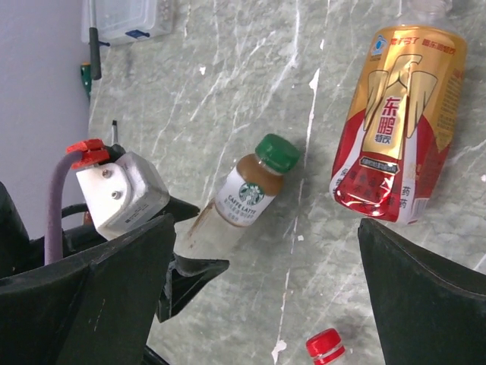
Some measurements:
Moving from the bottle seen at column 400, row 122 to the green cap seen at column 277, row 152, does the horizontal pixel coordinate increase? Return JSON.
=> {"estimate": "no"}
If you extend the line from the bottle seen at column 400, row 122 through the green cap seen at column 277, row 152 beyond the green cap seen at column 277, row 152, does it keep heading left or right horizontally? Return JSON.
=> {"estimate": "left"}
